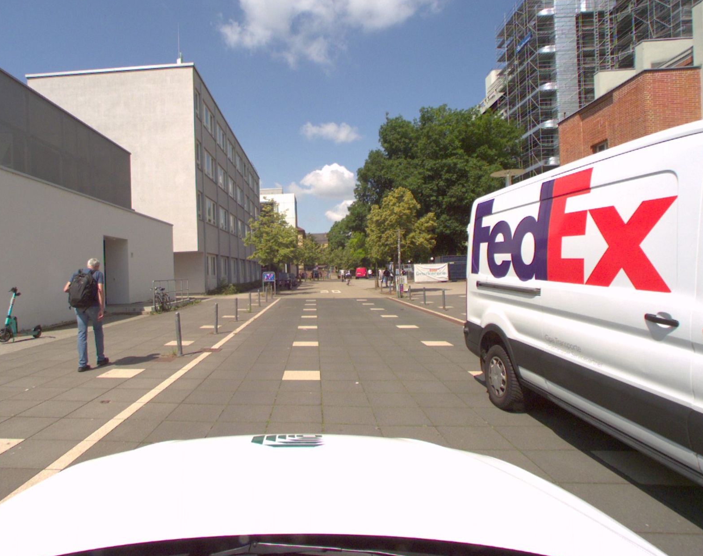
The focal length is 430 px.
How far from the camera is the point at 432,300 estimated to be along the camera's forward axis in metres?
23.1

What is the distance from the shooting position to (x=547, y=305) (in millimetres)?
4148

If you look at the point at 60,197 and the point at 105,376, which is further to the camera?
the point at 60,197

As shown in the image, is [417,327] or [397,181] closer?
[417,327]

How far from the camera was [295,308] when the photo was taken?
62.6 ft

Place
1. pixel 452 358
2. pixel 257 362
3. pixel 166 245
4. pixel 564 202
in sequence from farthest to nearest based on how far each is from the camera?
pixel 166 245
pixel 452 358
pixel 257 362
pixel 564 202

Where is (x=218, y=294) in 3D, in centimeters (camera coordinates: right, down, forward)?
(-982, 120, 3039)

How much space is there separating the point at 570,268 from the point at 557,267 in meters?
0.16

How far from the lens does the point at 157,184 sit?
2809 cm

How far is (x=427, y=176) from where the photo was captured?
160ft

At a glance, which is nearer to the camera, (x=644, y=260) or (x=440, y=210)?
(x=644, y=260)

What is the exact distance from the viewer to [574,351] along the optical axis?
384 cm

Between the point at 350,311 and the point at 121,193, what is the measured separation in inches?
519

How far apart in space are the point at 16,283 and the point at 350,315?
416 inches

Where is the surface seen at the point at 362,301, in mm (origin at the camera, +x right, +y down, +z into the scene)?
(413, 1223, 23092)

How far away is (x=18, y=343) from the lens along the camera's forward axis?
356 inches

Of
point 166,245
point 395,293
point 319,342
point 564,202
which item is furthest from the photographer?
point 395,293

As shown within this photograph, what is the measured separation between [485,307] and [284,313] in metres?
12.1

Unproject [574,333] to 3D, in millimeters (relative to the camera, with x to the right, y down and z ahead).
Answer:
(1726, 436, 3811)

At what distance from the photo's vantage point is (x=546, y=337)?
424 centimetres

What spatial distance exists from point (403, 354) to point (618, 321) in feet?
17.2

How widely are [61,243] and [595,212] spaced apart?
570 inches

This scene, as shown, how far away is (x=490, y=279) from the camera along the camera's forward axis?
5.36 metres
